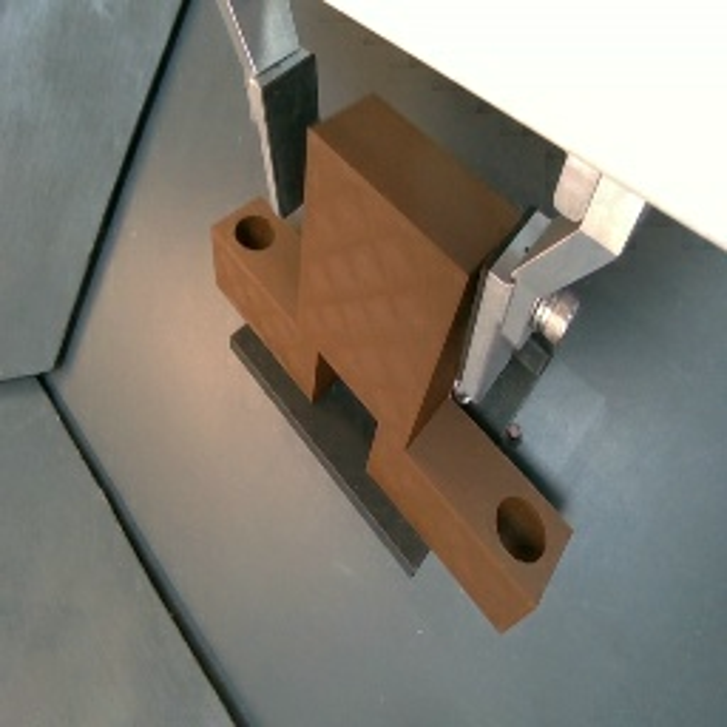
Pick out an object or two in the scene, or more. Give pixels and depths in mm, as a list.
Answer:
- flat silver plates [279,120]: 144 mm

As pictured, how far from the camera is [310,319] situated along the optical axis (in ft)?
0.579

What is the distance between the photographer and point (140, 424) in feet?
0.984

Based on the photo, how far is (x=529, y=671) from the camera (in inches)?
7.72

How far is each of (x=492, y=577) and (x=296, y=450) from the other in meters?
0.122

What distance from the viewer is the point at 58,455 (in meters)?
0.316

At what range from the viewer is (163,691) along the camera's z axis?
0.262m

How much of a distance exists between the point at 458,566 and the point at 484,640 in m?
0.053

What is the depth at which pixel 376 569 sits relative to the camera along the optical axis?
22.7 centimetres

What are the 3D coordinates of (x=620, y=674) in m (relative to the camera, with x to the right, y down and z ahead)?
(0.109, 0.096, 0.181)

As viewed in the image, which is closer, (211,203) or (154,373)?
(211,203)

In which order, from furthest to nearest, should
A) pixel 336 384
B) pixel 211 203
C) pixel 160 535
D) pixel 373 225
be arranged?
1. pixel 160 535
2. pixel 211 203
3. pixel 336 384
4. pixel 373 225

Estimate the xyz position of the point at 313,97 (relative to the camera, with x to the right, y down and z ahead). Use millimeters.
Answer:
(-14, -68, 150)

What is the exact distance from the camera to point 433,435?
0.568ft

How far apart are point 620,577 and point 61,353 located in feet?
1.234

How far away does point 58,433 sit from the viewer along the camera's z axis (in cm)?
32.4

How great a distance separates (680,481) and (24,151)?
0.381 metres

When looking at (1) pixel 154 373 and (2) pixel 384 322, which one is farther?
(1) pixel 154 373
